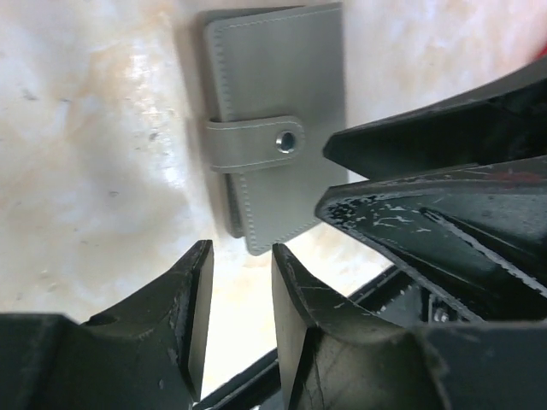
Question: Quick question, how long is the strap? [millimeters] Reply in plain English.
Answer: Tip to tip, the strap measures about 44 mm.

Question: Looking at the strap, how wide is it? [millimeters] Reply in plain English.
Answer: The breadth of the strap is about 21 mm.

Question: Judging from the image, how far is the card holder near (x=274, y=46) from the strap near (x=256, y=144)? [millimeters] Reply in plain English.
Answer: The vector from the card holder near (x=274, y=46) to the strap near (x=256, y=144) has a length of 41 mm.

